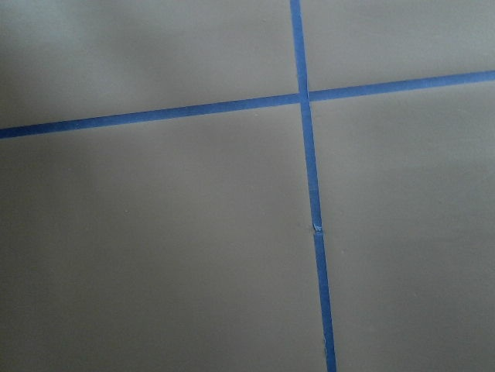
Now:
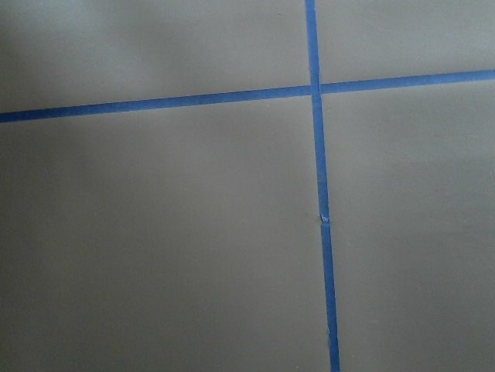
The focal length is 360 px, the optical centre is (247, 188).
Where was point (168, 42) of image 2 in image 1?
[154, 53]
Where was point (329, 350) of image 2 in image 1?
[326, 359]
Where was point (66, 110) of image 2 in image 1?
[52, 126]
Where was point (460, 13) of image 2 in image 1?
[450, 15]
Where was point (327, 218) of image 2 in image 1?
[320, 228]
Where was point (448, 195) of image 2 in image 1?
[441, 200]
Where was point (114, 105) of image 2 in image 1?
[100, 119]
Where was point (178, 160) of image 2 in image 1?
[167, 173]
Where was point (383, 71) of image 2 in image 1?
[372, 77]
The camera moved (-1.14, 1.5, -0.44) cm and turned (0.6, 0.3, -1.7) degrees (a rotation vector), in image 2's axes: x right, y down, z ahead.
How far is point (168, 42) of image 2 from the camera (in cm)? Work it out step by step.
Same point in image 1: (154, 53)
Lens distortion: small
Without the rotation = (154, 53) rotated by (-0.6, -0.3, 1.7) degrees = (156, 54)
Parallax in x = 156 - 168 = -12 px
Pixels from centre = 156 - 247 = -91 px
Depth = (focal length * move right - pixels from centre * move ahead) / parallax = (360 * (-1.14) - (-91) * (-0.44)) / (-12) = (-410.4 - 40.04) / (-12) = -450.44 / (-12) = 37.5 cm
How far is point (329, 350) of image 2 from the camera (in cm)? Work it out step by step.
Same point in image 1: (326, 359)
Lens distortion: small
Without the rotation = (326, 359) rotated by (-0.6, -0.3, 1.7) degrees = (319, 366)
Parallax in y = 366 - 350 = 16 px
Pixels from centre = 366 - 188 = 178 px
Depth = (focal length * move down - pixels from centre * move ahead) / parallax = (360 * 1.5 - 178 * (-0.44)) / 16 = (540 - (-78.32)) / 16 = 618.32 / 16 = 38.6 cm
